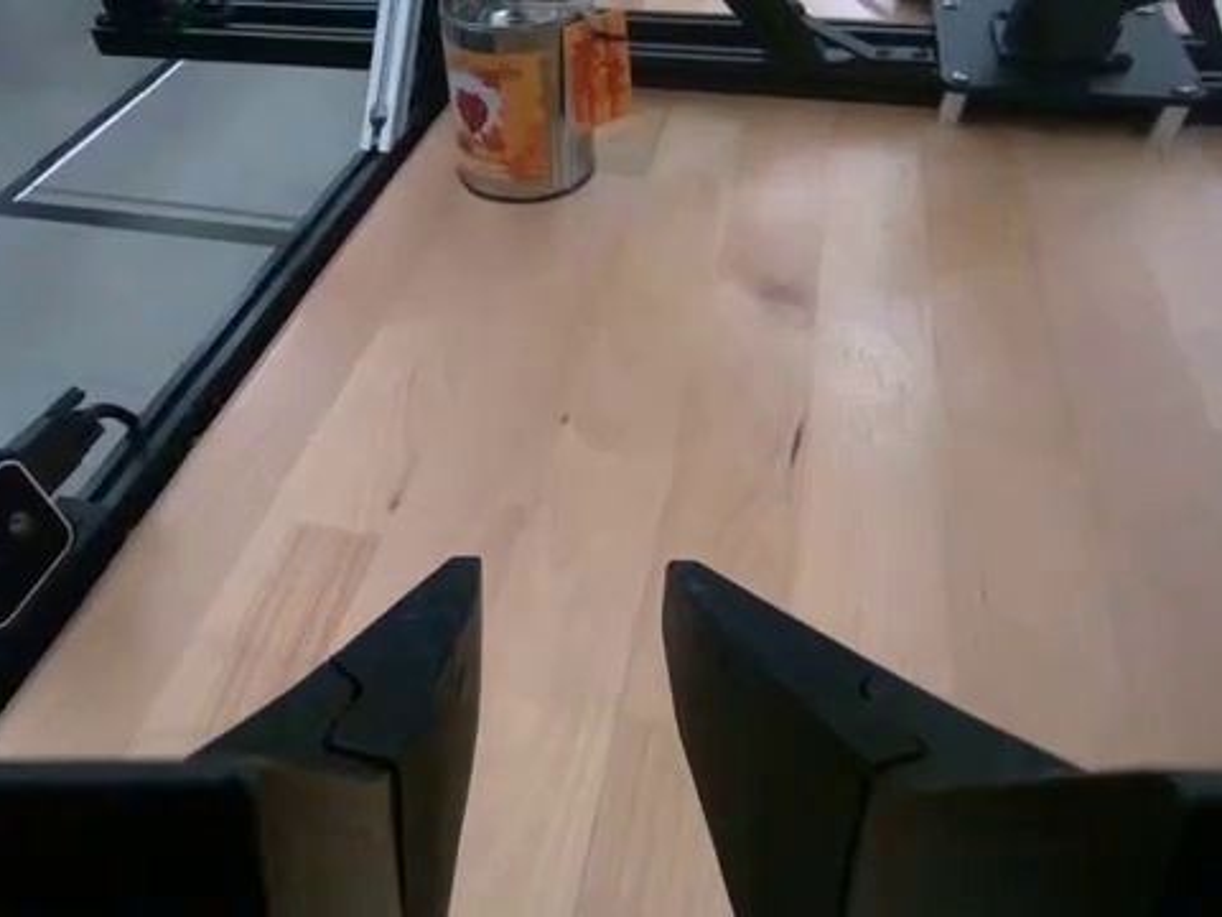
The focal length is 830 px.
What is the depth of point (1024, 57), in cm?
45.3
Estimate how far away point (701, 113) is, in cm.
48.9
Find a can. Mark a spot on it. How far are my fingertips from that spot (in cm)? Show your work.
Where the fingertips would meet: pixel (586, 596), depth ≈ 10.9 cm
Can: pixel (523, 138), depth ≈ 40.9 cm
Forward = object depth - fingertip depth = 40.9 - 10.9 = 30.0 cm
Right of the fingertips ≈ -0.2 cm
Down from the fingertips ≈ -17.5 cm
Straight-line distance = sqrt(forward^2 + right^2 + down^2) = sqrt(30.0^2 + (-0.2)^2 + (-17.5)^2) = 34.7 cm
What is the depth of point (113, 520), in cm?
30.5
